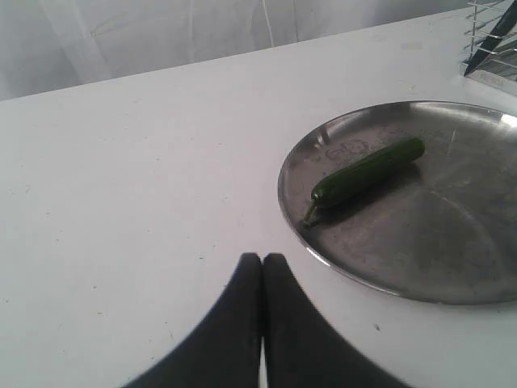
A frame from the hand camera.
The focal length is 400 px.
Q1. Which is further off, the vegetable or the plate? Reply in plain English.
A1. The vegetable is more distant.

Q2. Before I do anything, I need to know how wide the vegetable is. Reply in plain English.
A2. That'd be about 2.1 cm.

